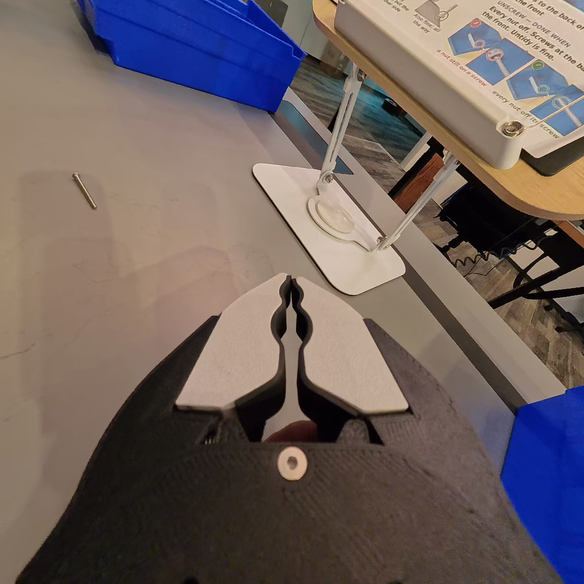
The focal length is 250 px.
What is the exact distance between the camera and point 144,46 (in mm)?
313

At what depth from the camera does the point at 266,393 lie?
6.9 centimetres

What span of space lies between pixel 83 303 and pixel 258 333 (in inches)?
5.27

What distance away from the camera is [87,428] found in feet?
0.403

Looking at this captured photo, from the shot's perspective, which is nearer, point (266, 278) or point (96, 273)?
point (96, 273)

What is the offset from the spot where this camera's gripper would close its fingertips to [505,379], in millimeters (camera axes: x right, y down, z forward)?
(283, 124, 180)

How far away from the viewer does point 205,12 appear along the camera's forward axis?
1.010 feet

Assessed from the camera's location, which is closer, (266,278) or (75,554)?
(75,554)

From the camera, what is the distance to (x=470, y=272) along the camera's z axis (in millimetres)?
2674

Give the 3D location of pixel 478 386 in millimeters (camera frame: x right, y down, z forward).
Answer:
(219, 111, 288)

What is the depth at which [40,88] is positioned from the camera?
0.777 ft

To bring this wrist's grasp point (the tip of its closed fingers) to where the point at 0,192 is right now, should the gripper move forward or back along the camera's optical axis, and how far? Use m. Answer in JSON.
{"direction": "forward", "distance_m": 0.022}

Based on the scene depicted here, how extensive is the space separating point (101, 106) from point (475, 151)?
0.363 metres

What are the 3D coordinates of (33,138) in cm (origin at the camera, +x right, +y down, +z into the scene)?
(-21.3, -12.7, 20.2)

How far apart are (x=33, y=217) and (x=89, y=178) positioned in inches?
2.30

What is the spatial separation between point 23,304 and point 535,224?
5.660 ft

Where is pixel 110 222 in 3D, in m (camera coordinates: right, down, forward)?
(-0.142, -0.054, 0.192)

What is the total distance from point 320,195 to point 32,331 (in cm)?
33.4

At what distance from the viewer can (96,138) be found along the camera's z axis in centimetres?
23.4

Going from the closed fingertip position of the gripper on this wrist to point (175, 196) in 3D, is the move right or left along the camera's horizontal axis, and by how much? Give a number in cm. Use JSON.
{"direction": "left", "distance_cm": 11.4}

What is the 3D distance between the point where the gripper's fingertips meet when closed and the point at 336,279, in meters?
0.138

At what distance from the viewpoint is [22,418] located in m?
0.115

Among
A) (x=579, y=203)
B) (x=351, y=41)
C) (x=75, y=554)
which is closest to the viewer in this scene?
(x=75, y=554)

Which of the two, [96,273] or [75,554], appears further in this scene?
[96,273]

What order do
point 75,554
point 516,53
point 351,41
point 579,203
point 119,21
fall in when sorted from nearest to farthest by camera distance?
point 75,554 < point 579,203 < point 516,53 < point 351,41 < point 119,21

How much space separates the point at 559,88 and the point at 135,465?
1.038ft

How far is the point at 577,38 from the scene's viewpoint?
0.180 meters
